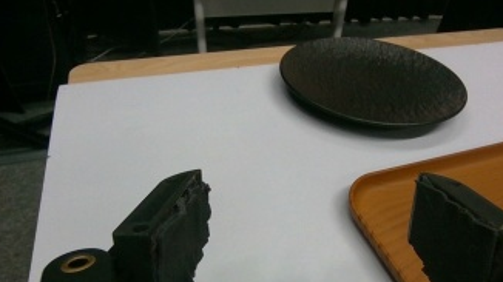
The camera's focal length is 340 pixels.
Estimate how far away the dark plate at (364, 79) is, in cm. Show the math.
Actual size ≈ 20.4 cm
Edges: (279, 64), (466, 101)
Size in the image = sqrt((466 - 279)^2 + (101 - 64)^2) = 191 px
Distance from the camera = focal length * actual size / size in the image = 340 * 20.4 / 191 = 36.3 cm
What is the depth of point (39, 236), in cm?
22.1
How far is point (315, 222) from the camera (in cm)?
24.6
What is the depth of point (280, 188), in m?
0.269
